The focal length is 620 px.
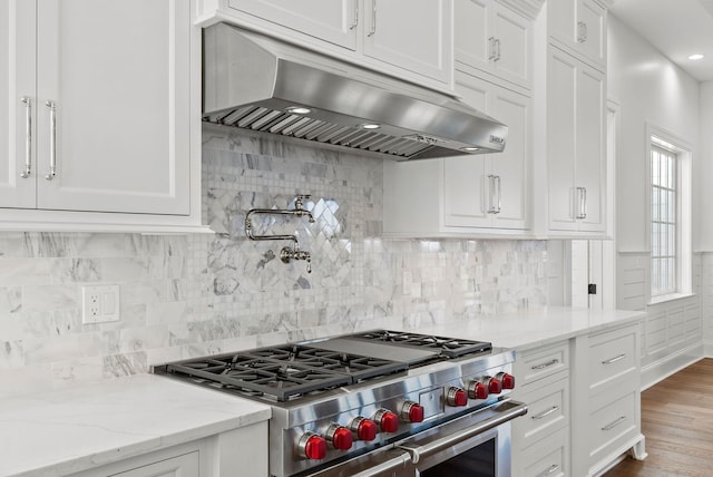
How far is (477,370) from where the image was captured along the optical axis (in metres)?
2.21

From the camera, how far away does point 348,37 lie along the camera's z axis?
209 centimetres

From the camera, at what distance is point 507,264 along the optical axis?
3705 millimetres

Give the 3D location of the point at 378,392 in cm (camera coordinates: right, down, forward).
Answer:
(6, 44, 179)

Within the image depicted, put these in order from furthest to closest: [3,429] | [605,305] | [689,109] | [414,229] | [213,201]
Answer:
[689,109], [605,305], [414,229], [213,201], [3,429]

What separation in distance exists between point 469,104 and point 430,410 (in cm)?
145

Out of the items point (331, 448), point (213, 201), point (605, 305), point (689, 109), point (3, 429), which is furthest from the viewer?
point (689, 109)

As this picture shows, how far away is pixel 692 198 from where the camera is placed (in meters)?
6.65

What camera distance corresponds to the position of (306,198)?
8.18 feet

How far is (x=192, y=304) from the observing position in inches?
82.9

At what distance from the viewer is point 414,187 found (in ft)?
9.11

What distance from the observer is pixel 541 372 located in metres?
2.74

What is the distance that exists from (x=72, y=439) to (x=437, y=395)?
112 cm

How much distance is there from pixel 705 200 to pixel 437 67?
5.70 m

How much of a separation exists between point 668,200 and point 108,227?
620 cm

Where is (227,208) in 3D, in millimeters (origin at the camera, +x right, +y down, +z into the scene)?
(-458, -105, 2219)

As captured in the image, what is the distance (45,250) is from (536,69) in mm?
2548

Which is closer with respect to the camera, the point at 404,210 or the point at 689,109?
the point at 404,210

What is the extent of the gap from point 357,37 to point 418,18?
15.6 inches

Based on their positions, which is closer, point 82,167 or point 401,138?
point 82,167

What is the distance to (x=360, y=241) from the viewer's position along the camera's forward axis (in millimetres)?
2746

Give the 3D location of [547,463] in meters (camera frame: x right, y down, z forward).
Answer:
(0.86, 1.01, 2.81)

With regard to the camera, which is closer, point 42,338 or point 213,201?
point 42,338
